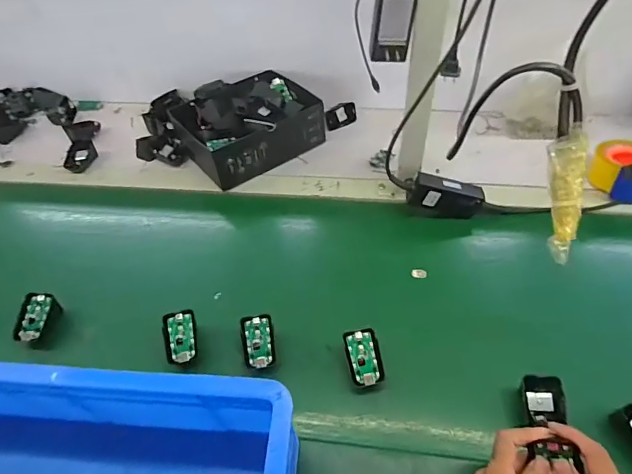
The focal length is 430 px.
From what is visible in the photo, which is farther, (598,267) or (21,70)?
(598,267)

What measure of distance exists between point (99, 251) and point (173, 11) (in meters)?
0.564

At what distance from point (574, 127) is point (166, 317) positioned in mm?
522

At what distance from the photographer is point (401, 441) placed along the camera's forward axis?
496 millimetres

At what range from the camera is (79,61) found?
3.093 ft

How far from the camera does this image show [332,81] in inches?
39.68

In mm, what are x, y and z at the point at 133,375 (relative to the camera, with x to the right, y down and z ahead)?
(-184, 140, 429)

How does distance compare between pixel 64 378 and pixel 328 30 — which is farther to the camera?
pixel 328 30

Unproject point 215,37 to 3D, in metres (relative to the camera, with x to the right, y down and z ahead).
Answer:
(-0.230, -0.457, 0.976)

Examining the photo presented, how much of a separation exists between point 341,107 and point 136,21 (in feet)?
1.568

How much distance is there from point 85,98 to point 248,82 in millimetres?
425

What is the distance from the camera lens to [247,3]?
0.941 metres

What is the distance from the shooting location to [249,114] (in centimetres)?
79.2

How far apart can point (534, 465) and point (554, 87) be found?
638 millimetres

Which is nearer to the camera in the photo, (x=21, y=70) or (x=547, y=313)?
(x=21, y=70)

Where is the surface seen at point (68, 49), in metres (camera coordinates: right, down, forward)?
(-0.536, -0.405, 0.922)

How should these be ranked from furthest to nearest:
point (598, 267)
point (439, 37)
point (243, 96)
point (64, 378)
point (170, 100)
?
point (598, 267) → point (170, 100) → point (243, 96) → point (439, 37) → point (64, 378)

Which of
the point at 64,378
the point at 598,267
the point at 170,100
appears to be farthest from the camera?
the point at 598,267

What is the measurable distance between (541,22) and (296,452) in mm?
745

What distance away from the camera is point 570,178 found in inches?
9.17

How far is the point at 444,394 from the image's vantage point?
96.2cm

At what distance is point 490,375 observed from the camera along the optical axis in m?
0.991

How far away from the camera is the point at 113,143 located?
91.6cm
